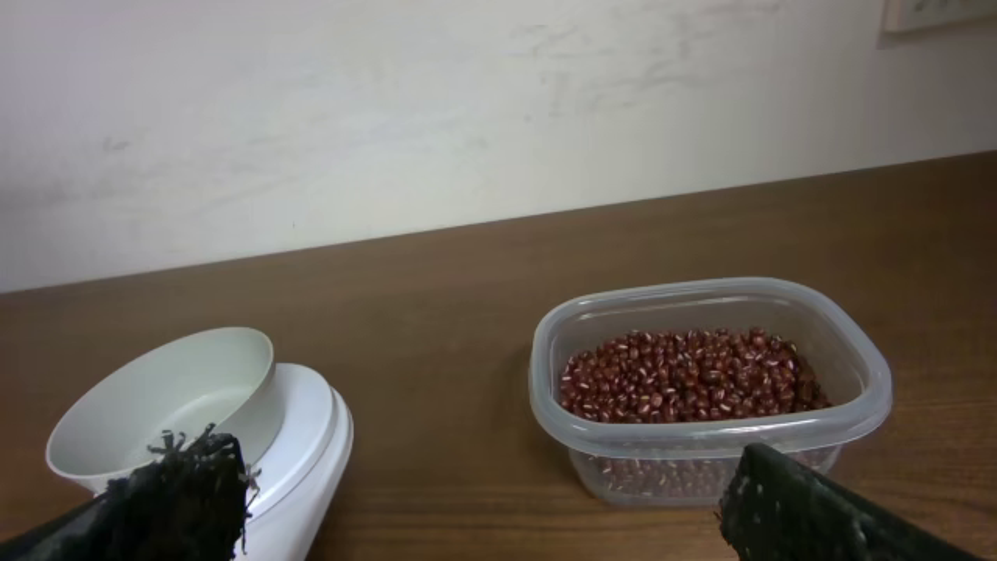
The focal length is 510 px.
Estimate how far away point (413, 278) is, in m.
0.540
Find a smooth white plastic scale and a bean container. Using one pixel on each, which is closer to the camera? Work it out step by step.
Smooth white plastic scale: at (302, 462), depth ≈ 28.6 cm
Bean container: at (645, 465), depth ≈ 23.2 cm
Comparison: 23.2 < 28.6
Answer: bean container
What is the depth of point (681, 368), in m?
0.275
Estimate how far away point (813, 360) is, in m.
0.268
